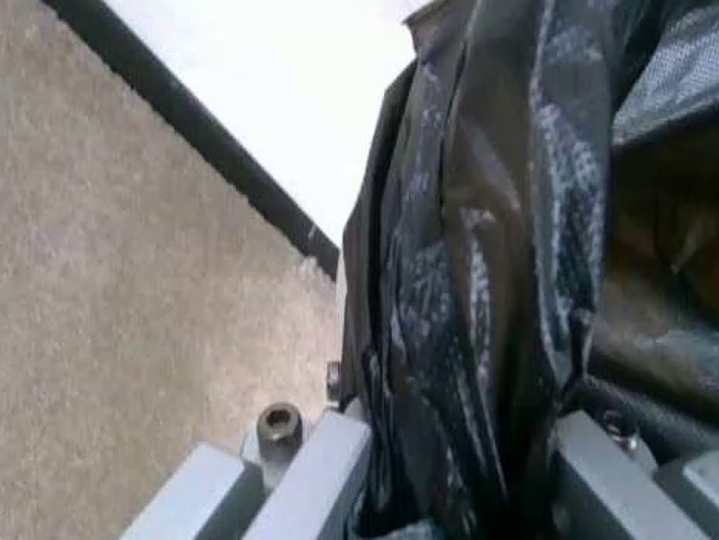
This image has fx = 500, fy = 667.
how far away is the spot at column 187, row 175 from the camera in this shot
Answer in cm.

60.8 cm

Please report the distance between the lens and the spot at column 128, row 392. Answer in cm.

51.9 cm

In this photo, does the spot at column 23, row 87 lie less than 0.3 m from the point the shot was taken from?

no

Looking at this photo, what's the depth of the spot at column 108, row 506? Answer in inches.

19.2 in

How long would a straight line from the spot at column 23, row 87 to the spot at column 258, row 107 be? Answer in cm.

22.1 cm

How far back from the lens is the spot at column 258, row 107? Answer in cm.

56.1 cm

